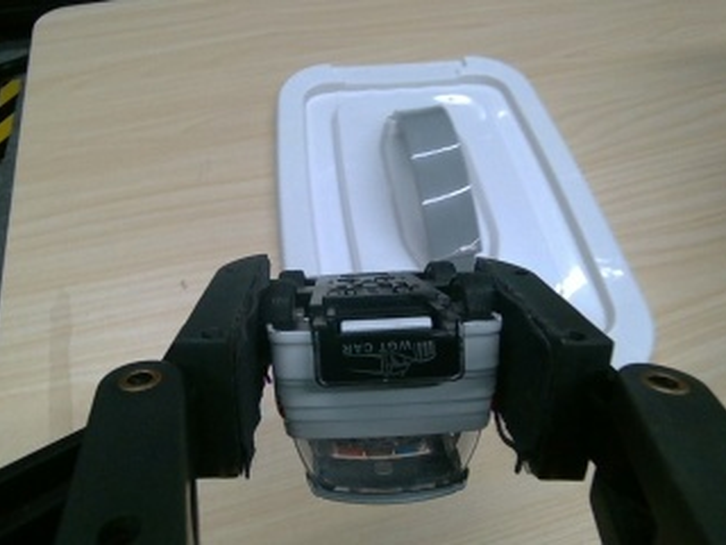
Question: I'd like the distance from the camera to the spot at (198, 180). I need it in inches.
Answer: The distance from the camera to the spot at (198, 180) is 11.1 in.

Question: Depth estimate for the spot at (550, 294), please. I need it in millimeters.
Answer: Relative to the camera, the spot at (550, 294) sits at a depth of 89 mm.

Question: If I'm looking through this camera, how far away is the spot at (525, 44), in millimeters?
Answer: The camera sees the spot at (525, 44) at a depth of 378 mm.

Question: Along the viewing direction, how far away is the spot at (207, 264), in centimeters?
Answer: From where the picture was taken, the spot at (207, 264) is about 25.0 cm away.

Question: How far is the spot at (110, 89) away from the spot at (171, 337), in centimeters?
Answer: The straight-line distance between the spot at (110, 89) and the spot at (171, 337) is 20.3 cm.

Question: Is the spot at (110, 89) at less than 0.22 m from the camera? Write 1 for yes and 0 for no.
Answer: 0

